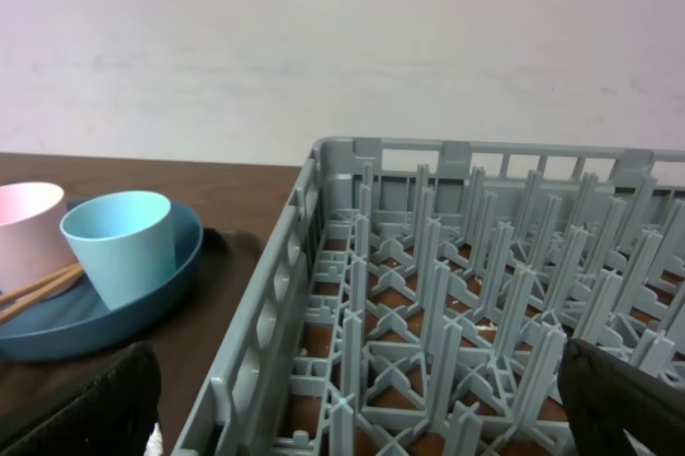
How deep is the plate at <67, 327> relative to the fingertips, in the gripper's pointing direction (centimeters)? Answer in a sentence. The remaining forward travel before the fingers are even with the plate at <67, 327> is 14.4 centimeters.
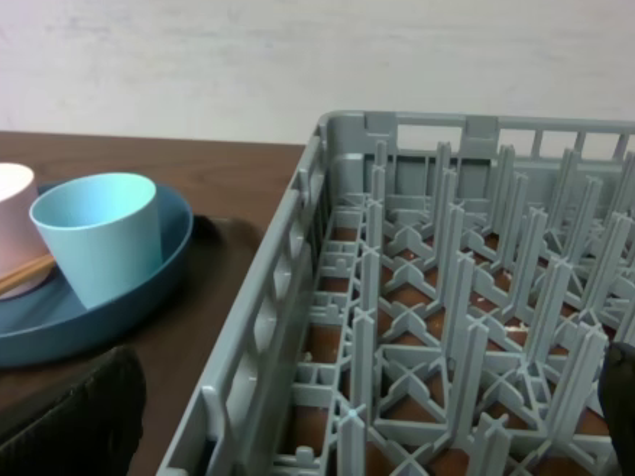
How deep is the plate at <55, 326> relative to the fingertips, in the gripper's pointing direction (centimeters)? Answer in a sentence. The remaining forward travel before the fingers are even with the plate at <55, 326> is 14.8 centimeters.
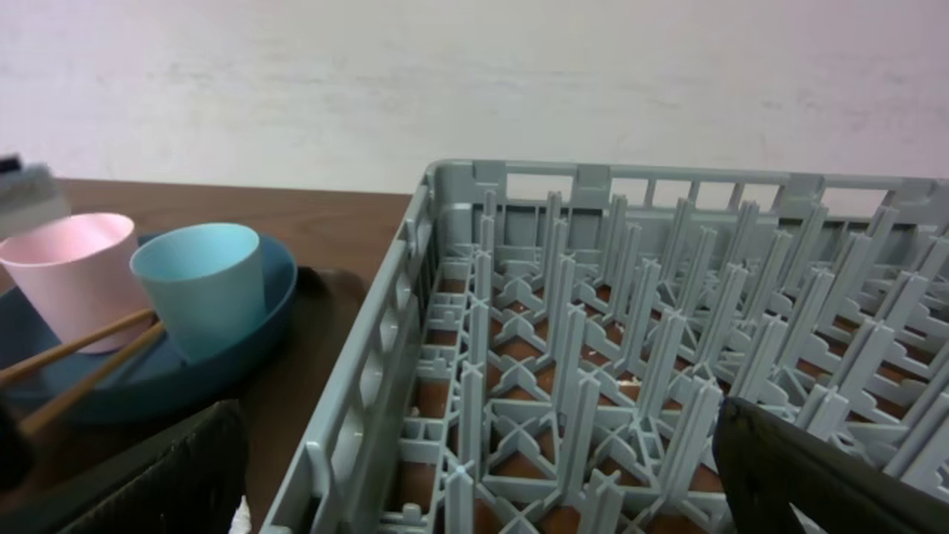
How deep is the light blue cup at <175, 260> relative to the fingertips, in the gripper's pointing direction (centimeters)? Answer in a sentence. The remaining forward travel before the fingers are even with the light blue cup at <175, 260> is 22.4 centimeters.
